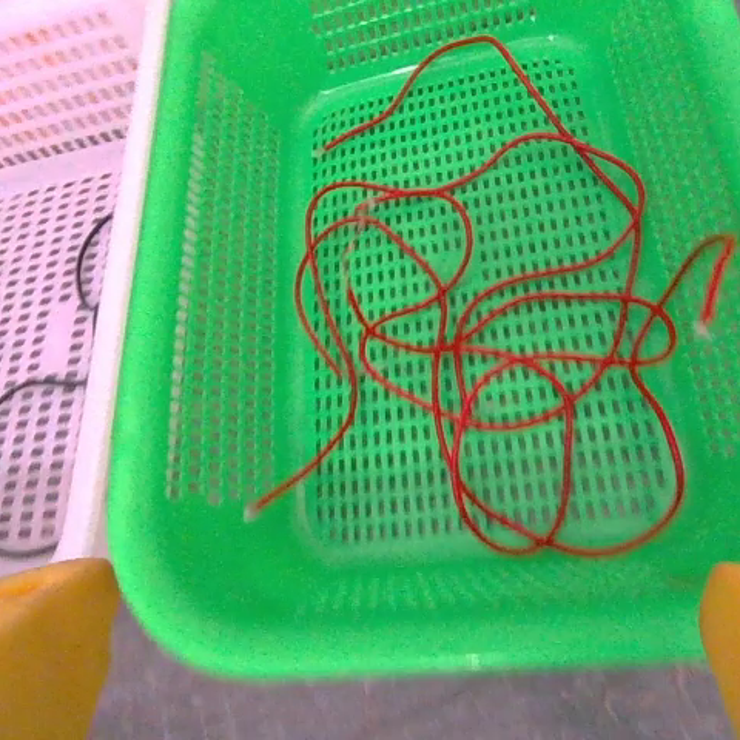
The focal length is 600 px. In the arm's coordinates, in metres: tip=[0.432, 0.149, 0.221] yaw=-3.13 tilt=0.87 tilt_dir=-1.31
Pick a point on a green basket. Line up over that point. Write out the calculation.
Green basket: pixel (358, 577)
Where the gripper would land: (512, 597)
Gap right in the image ≈ -0.078 m
Gap up in the image ≈ 0.009 m
Image right, in the arm's axes = (cos(yaw), sin(yaw)) = (cos(-3.13), sin(-3.13)) = (-1.000, -0.012)
Image up, in the arm's axes = (-sin(yaw), cos(yaw)) = (0.012, -1.000)
Move = gap right * image right + gap up * image up = -0.078 * (-1.000, -0.012) + 0.009 * (0.012, -1.000) = (0.078, -0.008) m
Goal = tip + move = (0.432, 0.149) + (0.078, -0.008) = (0.510, 0.141) m
Distance to move = sqrt(0.078^2 + (-0.008)^2) = 0.078 m
Lined up to begin with (within 0.02 m)? 0.078 >= 0.02, so no
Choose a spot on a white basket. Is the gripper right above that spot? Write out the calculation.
White basket: pixel (22, 84)
Where the gripper would land: (512, 597)
Gap right in the image ≈ -0.298 m
Gap up in the image ≈ 0.311 m
Image right, in the arm's axes = (cos(yaw), sin(yaw)) = (cos(-3.13), sin(-3.13)) = (-1.000, -0.012)
Image up, in the arm's axes = (-sin(yaw), cos(yaw)) = (0.012, -1.000)
Move = gap right * image right + gap up * image up = -0.298 * (-1.000, -0.012) + 0.311 * (0.012, -1.000) = (0.302, -0.307) m
Goal = tip + move = (0.432, 0.149) + (0.302, -0.307) = (0.734, -0.158) m
Distance to move = sqrt(0.302^2 + (-0.307)^2) = 0.431 m
Lined up (within 0.02 m)? 0.431 >= 0.02, so no
